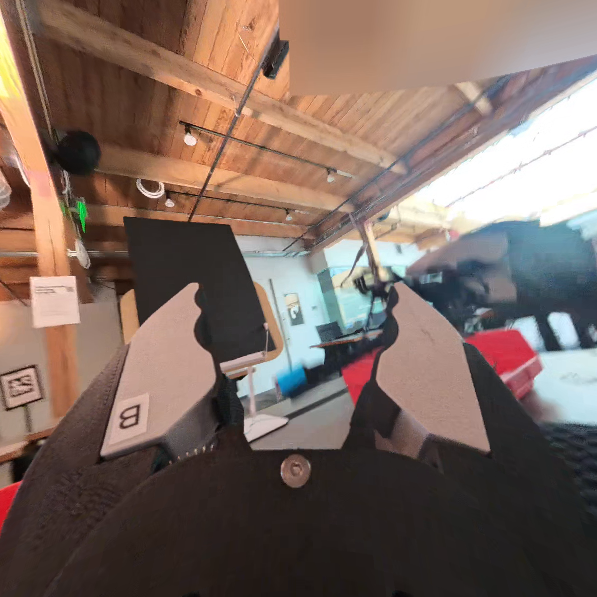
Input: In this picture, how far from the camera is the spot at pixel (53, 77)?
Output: That's 2.11m.
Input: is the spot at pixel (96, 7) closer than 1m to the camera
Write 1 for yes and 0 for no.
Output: 0
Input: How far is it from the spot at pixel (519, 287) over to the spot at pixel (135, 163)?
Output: Somewhere around 3.74m.
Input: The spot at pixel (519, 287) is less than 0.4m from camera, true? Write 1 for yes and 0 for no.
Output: 1
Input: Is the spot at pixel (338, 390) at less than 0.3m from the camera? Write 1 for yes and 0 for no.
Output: 0
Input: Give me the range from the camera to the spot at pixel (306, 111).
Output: Roughly 2.99m.
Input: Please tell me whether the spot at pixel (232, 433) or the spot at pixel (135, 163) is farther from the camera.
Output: The more distant is the spot at pixel (135, 163).
